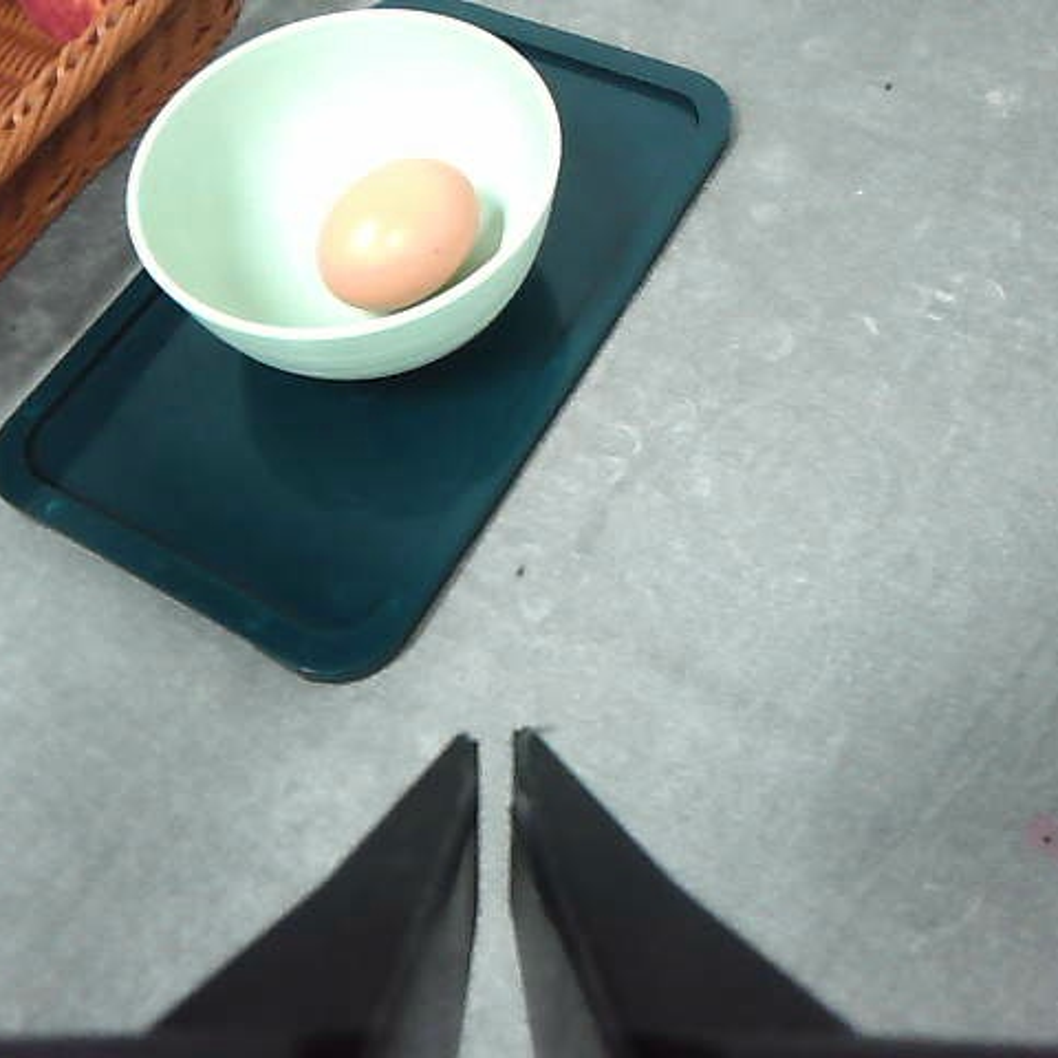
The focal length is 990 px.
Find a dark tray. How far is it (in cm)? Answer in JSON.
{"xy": [305, 508], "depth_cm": 31.9}
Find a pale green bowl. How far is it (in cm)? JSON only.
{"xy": [245, 159], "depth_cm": 34.2}
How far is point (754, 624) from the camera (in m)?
0.29
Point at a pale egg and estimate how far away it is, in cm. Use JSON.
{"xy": [402, 230], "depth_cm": 31.5}
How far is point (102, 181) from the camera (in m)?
0.40
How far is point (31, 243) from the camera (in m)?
0.38
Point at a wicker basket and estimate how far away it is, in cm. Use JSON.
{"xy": [12, 115], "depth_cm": 32.6}
